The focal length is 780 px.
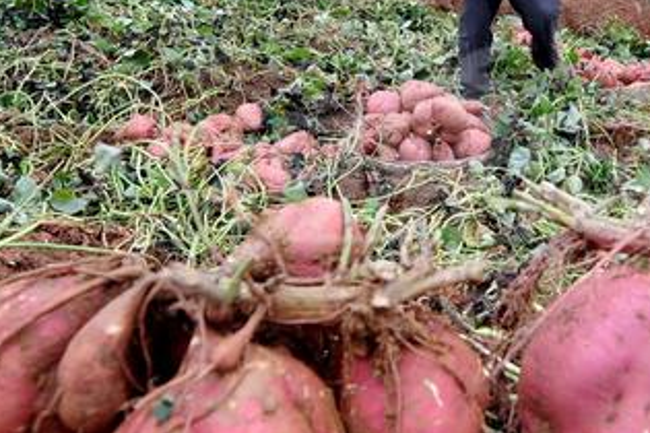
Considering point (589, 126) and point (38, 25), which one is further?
point (38, 25)

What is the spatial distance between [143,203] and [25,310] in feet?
5.23

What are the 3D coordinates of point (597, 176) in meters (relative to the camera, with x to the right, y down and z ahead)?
(1.20, -0.18, 3.32)

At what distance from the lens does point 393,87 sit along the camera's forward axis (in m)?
4.29

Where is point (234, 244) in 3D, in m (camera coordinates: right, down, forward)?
(-0.29, 0.09, 2.60)

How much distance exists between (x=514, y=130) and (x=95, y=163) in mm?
1849

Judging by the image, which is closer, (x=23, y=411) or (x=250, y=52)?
(x=23, y=411)

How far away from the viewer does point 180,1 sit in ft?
19.8

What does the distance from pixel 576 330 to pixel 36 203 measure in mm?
2149

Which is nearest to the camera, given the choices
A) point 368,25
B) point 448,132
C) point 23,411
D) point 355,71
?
point 23,411

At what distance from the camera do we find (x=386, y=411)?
4.31 feet

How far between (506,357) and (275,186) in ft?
5.49

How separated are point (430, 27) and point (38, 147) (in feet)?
12.9

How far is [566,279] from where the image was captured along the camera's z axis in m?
2.29

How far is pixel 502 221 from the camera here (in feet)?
9.02

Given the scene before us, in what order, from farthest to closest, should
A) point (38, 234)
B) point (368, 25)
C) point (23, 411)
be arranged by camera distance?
point (368, 25)
point (38, 234)
point (23, 411)

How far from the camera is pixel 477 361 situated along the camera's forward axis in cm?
143

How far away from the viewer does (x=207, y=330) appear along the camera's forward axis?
132 centimetres

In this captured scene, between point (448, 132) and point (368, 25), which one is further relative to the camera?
point (368, 25)

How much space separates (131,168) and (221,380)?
2183 millimetres

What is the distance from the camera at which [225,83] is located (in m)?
4.39

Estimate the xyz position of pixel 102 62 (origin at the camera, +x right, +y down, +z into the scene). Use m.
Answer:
(-1.16, -0.82, 4.34)

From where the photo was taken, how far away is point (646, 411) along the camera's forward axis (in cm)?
121
